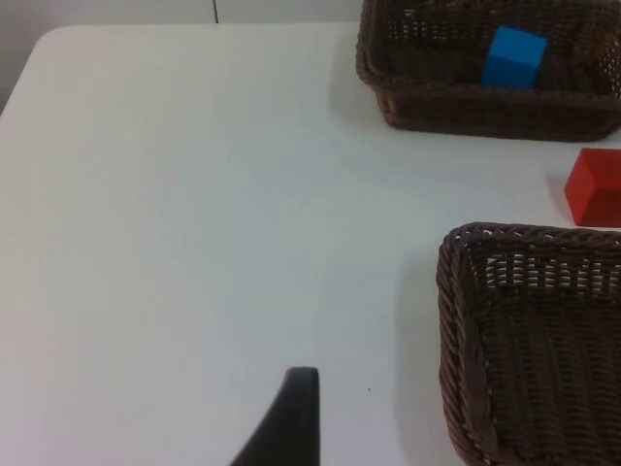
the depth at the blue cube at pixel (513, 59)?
576 millimeters

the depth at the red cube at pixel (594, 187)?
498 millimeters

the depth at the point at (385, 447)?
398 millimeters

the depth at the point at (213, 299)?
475 millimeters

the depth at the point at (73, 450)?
395 millimeters

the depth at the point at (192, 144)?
597 millimeters

